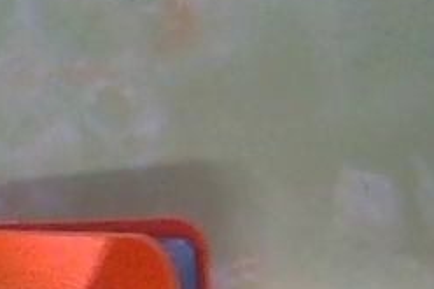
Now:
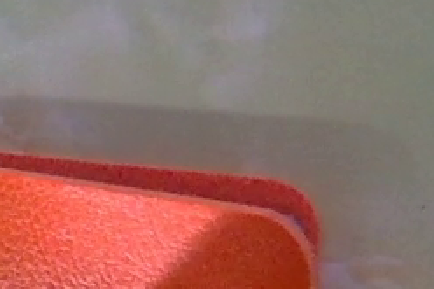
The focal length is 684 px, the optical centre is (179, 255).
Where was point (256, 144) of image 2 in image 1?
[161, 198]
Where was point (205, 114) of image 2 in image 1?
[129, 183]
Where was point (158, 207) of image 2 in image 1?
[100, 242]
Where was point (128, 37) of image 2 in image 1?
[78, 140]
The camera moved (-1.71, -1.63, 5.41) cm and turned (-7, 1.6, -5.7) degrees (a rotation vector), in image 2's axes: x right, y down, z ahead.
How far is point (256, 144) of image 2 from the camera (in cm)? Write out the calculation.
In image 1: (161, 198)
Lens distortion: small
With the camera's turn undone = (161, 198) rotated by (7, -1.6, 5.7) degrees = (151, 110)
Shift in x = 151 - 256 = -105 px
Pixels from centre = 151 - 179 = -28 px
Depth = (focal length * move right - pixels from centre * move ahead) / shift = (684 * (-1.71) - (-28) * 5.41) / (-105) = (-1169.64 - (-151.48)) / (-105) = -1018.16 / (-105) = 9.7 cm
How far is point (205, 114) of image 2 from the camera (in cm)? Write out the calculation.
In image 1: (129, 183)
Lens distortion: small
With the camera's turn undone = (129, 183) rotated by (7, -1.6, 5.7) degrees = (120, 91)
Shift in x = 120 - 205 = -85 px
Pixels from centre = 120 - 179 = -59 px
Depth = (focal length * move right - pixels from centre * move ahead) / shift = (684 * (-1.71) - (-59) * 5.41) / (-85) = (-1169.64 - (-319.19)) / (-85) = -850.45 / (-85) = 10.0 cm
